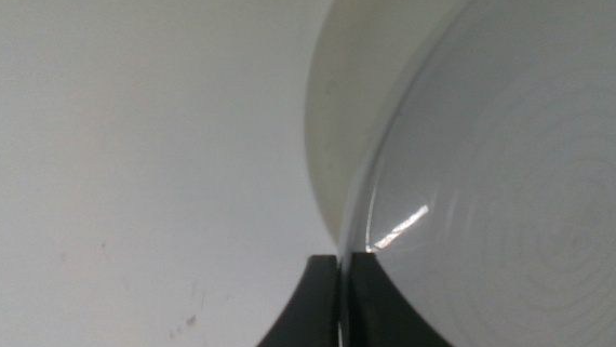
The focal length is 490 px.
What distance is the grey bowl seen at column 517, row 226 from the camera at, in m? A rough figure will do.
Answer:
~0.14 meters
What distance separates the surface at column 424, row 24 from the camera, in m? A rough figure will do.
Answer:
~0.19 meters
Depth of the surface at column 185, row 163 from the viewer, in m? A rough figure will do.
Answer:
~0.20 meters
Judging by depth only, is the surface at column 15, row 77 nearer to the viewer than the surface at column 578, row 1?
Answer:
no
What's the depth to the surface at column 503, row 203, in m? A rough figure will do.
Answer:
~0.14 meters
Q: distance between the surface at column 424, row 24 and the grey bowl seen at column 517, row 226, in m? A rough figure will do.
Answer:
~0.09 meters
